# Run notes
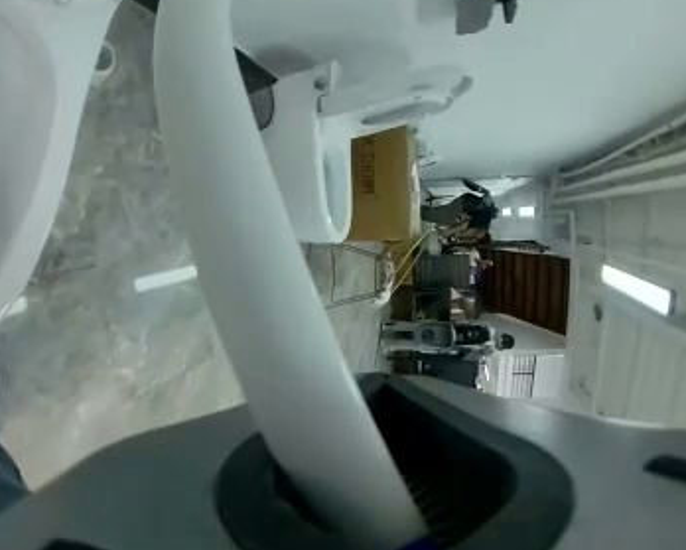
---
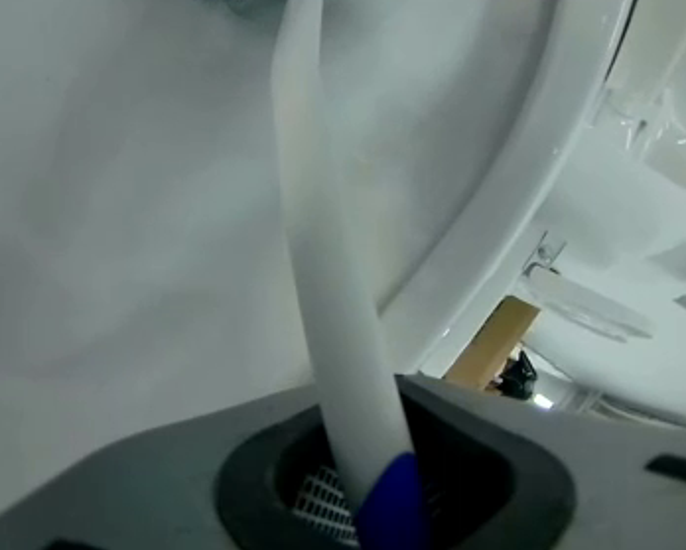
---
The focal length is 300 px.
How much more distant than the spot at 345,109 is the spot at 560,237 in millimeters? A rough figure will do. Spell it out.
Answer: six hundred four millimetres
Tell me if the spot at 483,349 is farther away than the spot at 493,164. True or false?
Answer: true
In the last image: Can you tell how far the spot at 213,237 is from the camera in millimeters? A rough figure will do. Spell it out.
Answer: two hundred three millimetres
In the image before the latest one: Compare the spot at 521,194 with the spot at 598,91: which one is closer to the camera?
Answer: the spot at 598,91
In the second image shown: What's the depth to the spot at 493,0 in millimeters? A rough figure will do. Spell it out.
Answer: one hundred forty-two millimetres
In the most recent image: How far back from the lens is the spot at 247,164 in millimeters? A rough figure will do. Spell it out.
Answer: two hundred three millimetres
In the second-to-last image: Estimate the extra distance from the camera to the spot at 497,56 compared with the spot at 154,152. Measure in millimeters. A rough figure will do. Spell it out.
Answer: one hundred fifty-four millimetres
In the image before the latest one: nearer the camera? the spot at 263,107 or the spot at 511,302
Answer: the spot at 263,107
